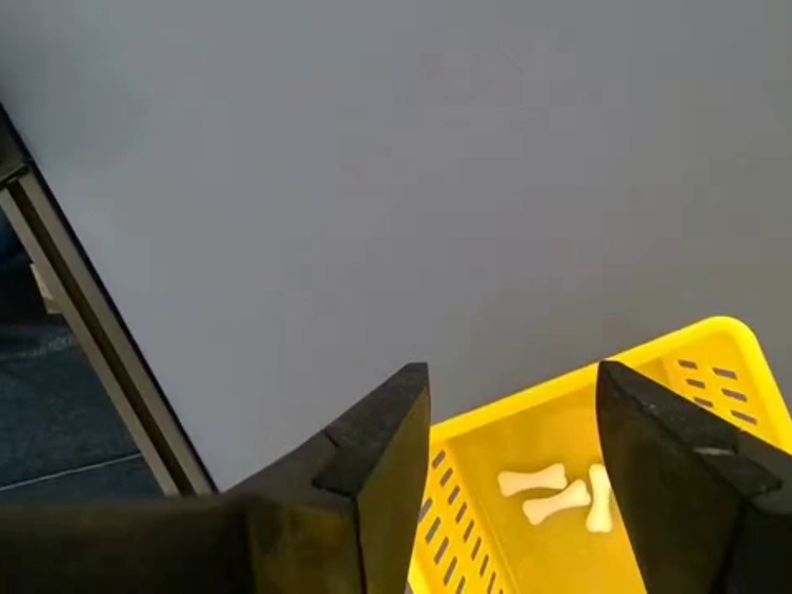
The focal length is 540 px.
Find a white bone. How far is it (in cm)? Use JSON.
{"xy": [575, 497], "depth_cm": 20.0}
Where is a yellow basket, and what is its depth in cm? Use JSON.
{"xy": [487, 553], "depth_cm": 20.2}
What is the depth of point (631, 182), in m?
0.195
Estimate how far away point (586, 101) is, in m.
0.195
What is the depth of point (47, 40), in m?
0.216
